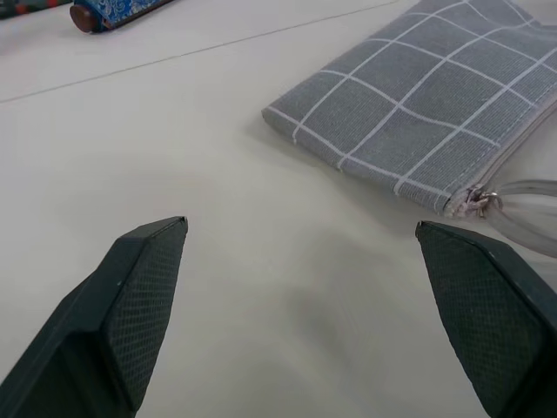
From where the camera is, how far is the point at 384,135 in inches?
6.86

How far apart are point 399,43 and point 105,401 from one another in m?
0.221

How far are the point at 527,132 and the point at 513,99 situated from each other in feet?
0.061

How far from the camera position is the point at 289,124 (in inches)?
7.66

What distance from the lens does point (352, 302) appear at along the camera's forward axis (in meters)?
0.125

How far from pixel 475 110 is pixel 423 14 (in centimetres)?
9.7

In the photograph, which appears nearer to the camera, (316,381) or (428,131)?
(316,381)

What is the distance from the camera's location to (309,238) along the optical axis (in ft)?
0.491

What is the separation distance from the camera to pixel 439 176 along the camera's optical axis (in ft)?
0.476

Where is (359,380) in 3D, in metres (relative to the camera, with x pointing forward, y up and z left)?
(0.104, -0.052, -0.025)

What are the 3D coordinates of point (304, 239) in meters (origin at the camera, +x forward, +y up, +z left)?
(0.150, -0.013, -0.012)

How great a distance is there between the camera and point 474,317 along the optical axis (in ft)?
0.237

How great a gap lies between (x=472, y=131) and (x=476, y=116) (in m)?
0.011

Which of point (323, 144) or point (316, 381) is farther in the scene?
point (323, 144)

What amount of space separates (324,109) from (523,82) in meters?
0.102

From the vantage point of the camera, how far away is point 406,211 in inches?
6.04

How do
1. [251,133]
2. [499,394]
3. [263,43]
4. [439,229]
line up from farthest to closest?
[263,43] → [251,133] → [439,229] → [499,394]

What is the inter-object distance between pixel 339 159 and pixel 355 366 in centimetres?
10.0

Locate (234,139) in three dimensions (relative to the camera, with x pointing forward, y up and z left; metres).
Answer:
(0.204, 0.042, 0.025)

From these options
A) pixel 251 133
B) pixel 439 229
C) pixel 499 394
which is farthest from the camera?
pixel 251 133

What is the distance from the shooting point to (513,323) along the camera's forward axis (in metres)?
0.061

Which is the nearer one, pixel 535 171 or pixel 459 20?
pixel 535 171

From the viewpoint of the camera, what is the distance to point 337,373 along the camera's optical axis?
108 mm
